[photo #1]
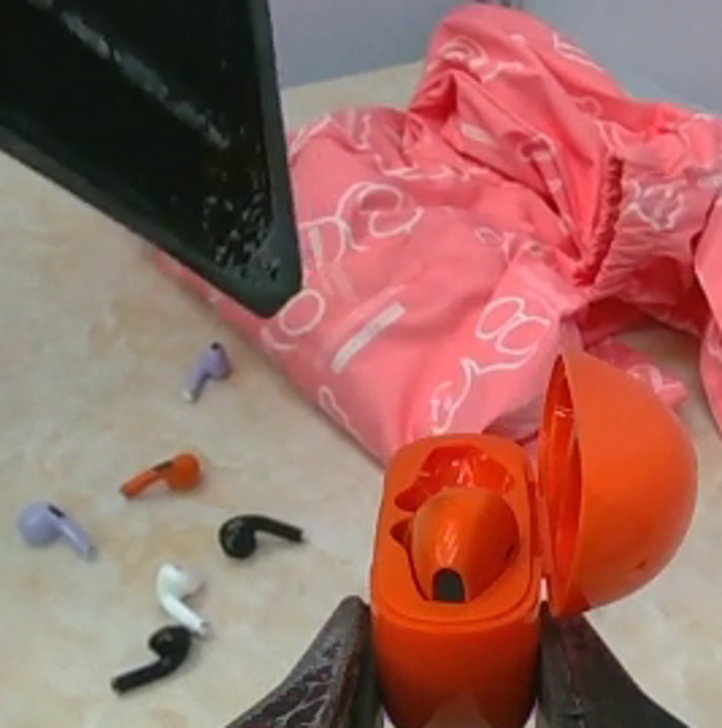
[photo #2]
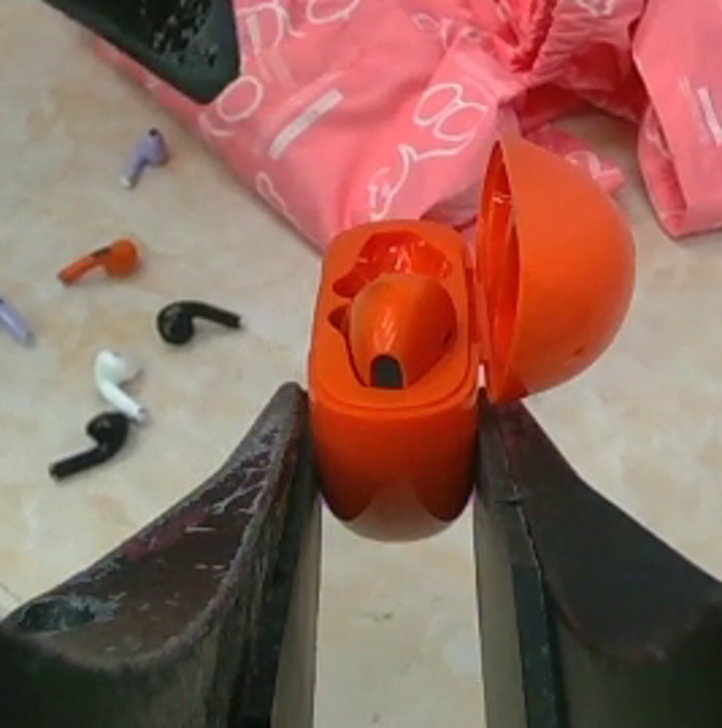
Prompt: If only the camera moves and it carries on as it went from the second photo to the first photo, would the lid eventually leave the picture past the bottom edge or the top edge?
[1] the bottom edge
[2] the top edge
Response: [1] the bottom edge

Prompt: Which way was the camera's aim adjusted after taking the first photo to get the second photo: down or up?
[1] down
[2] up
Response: [1] down

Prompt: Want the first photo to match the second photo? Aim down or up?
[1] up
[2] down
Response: [2] down

